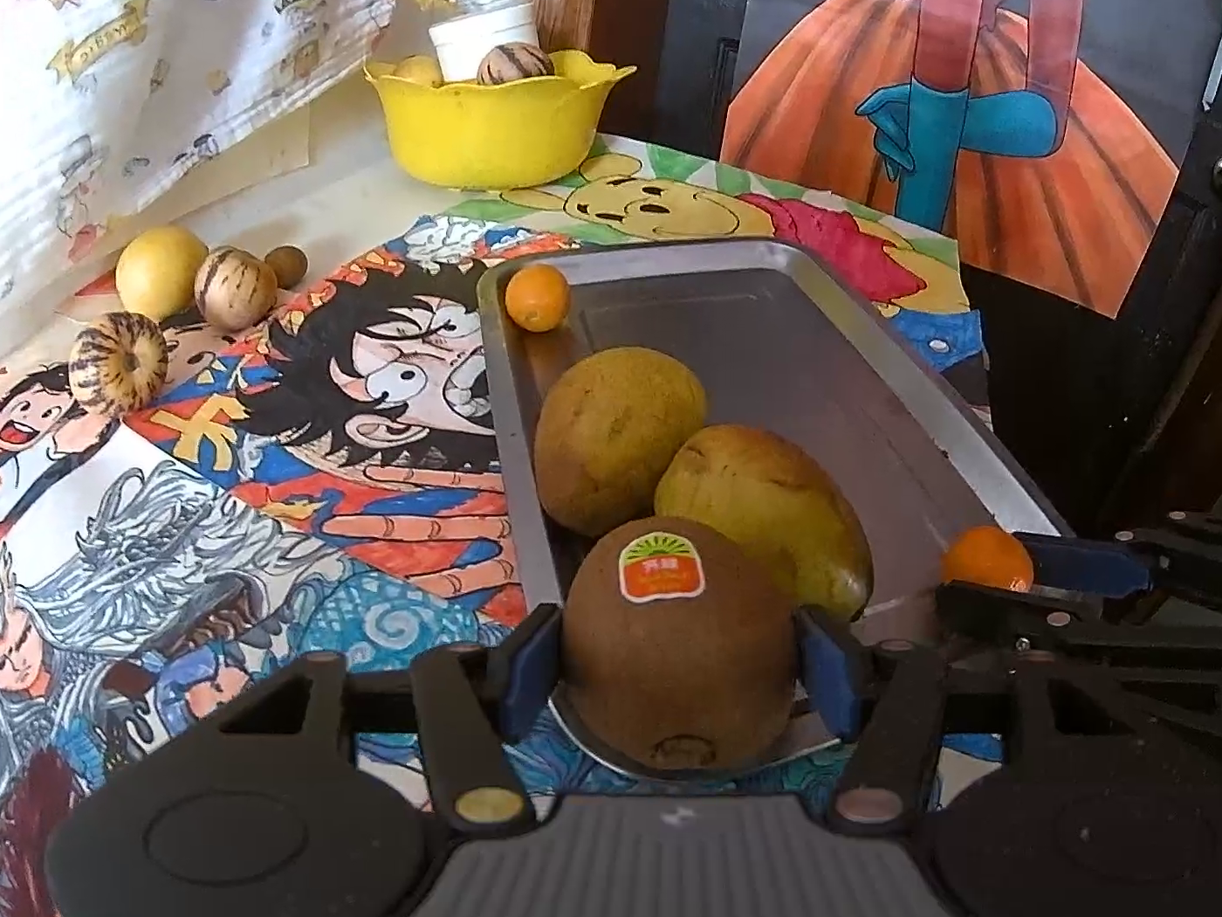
**Question:** Estimate the brown kiwi at [681, 637]'s real width, not how big it looks in the image.
**Answer:** 4.8 centimetres.

**Question:** If you stretched a string from the brown kiwi at [681, 637] straight to the yellow bowl at [525, 132], how long would it be?
**Answer:** 41.9 centimetres.

**Question:** How far are the metal tray at [787, 353] and the yellow round fruit at [157, 265] from each other?
**Answer:** 35.9 centimetres.

